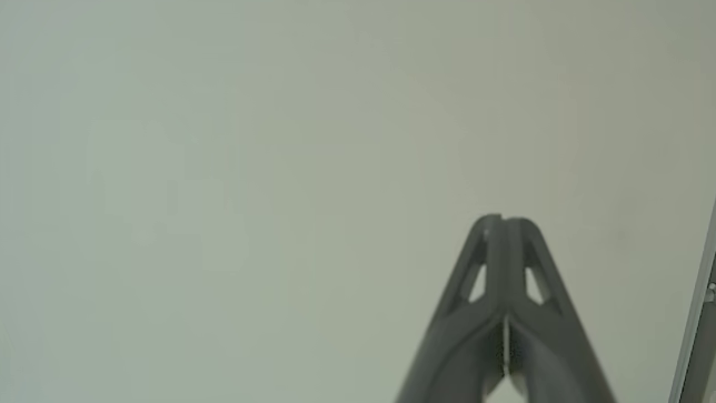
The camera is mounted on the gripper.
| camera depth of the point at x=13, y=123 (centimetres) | 77 |
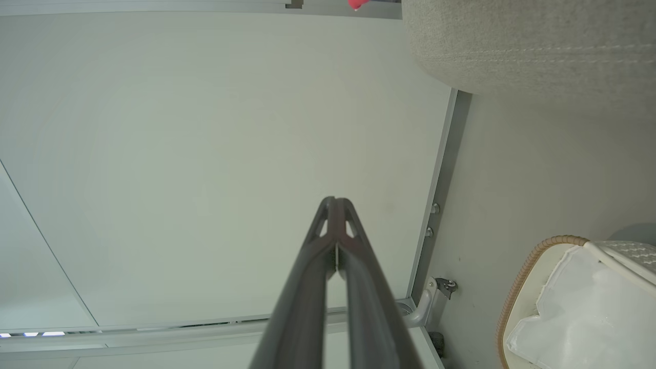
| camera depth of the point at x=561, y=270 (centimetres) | 39 |
